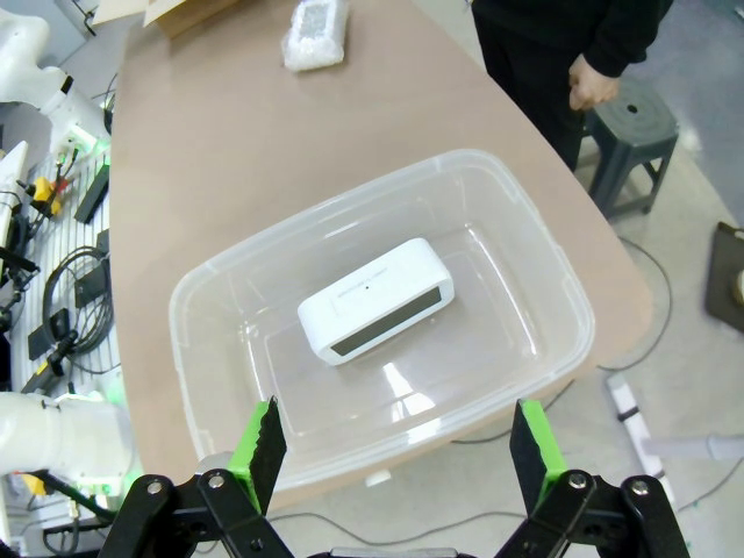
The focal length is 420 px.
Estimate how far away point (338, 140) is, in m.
0.516
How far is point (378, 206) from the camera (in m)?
0.375
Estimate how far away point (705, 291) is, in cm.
115.2
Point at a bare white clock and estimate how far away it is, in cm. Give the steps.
Location: (373, 300)
Edge pixels: (308, 341), (443, 263)
Size in pixels = √((443 − 308)² + (341 − 263)²) = 156 px
Physical size ≈ 13.3 cm
Distance = focal length × physical size ÷ size in pixels = 420 × 13.3 ÷ 156 = 35.8 cm
